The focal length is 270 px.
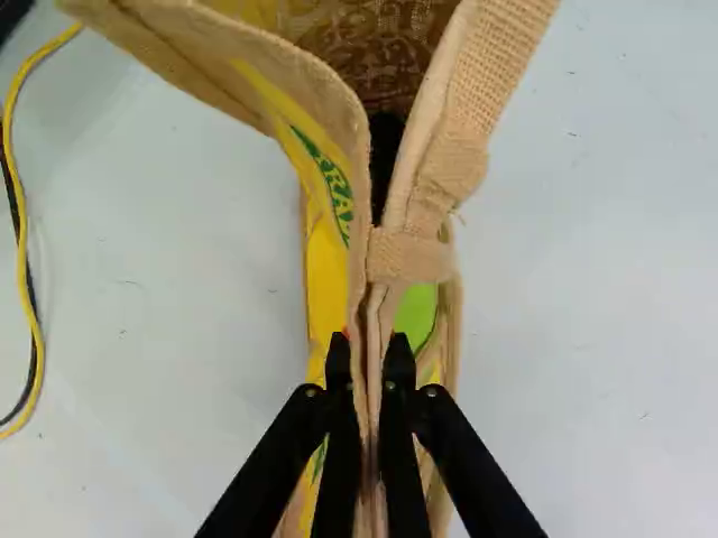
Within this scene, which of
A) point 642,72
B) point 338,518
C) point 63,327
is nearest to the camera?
point 338,518

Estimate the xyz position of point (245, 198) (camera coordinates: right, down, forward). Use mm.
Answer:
(-206, -133, 444)

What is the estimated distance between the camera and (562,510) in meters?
0.473

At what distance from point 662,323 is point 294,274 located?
0.620 meters

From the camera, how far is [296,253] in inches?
17.59

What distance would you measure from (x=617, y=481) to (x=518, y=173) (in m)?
0.576

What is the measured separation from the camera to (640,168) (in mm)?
410

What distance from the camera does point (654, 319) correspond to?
0.433 meters

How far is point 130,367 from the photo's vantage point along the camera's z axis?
485mm

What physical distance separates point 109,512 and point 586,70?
1.195 m

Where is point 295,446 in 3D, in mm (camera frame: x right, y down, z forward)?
(-30, 67, 107)

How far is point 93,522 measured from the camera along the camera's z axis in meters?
0.527

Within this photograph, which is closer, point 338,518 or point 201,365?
point 338,518

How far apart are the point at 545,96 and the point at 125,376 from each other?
863 millimetres

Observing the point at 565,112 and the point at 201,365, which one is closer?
the point at 565,112

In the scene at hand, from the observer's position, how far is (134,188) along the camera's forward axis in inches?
17.76

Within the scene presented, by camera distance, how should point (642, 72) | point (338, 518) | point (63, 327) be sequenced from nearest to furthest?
point (338, 518), point (642, 72), point (63, 327)

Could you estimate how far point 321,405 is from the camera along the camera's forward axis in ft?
0.404

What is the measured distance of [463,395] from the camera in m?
0.460

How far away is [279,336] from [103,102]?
19.75 inches

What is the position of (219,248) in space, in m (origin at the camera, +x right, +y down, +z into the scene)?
(-0.255, -0.053, 0.454)

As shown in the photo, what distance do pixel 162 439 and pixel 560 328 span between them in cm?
74.6
